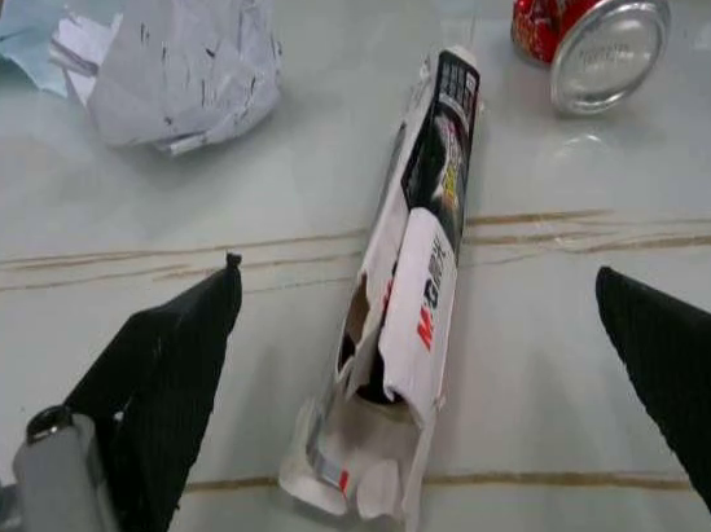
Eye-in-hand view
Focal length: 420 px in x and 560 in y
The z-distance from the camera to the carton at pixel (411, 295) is 0.105 meters.
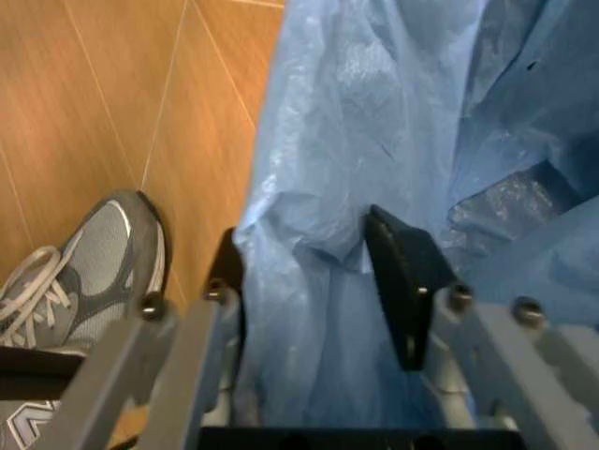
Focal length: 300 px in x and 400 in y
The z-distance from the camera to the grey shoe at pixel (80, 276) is 0.263 meters.
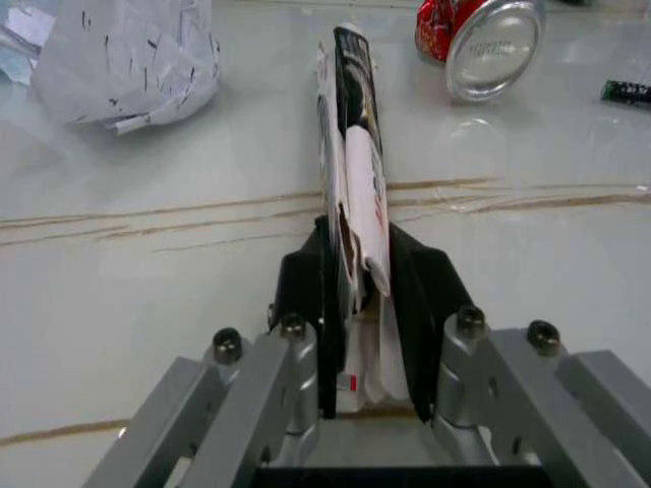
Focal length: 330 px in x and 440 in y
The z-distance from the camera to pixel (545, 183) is 0.155 meters.
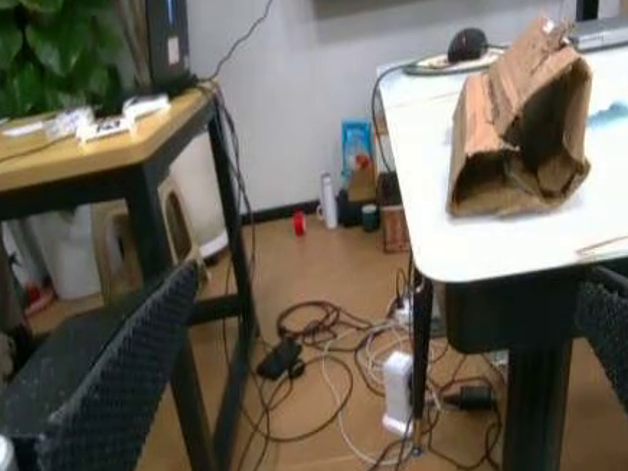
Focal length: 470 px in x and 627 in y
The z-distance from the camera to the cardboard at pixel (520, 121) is 0.294 meters.
